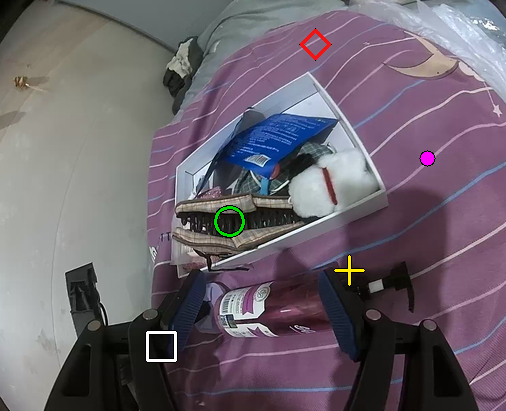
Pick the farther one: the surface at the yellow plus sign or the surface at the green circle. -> the surface at the green circle
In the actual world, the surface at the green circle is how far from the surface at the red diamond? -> ~0.288 m
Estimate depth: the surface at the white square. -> ~0.059 m
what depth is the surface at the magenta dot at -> ~0.133 m
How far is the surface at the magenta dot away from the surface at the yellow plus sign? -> ~0.125 m
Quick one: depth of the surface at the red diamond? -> ~0.238 m
